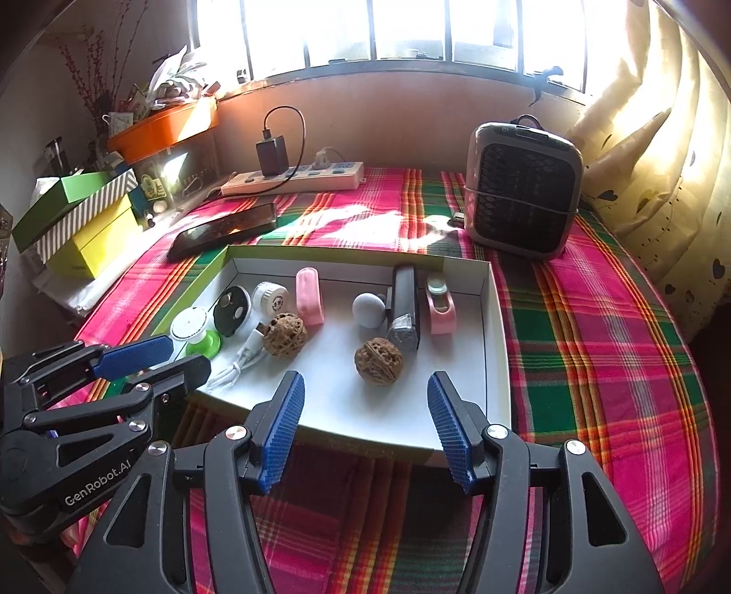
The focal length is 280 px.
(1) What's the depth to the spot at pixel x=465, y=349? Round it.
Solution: 19 cm
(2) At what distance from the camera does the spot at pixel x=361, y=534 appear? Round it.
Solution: 11 cm
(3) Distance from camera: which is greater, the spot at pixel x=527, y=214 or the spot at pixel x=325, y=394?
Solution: the spot at pixel x=527, y=214
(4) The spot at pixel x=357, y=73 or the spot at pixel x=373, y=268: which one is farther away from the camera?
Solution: the spot at pixel x=357, y=73
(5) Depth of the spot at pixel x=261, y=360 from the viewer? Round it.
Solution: 19 cm
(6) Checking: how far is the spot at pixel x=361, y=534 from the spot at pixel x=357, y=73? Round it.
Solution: 64 cm
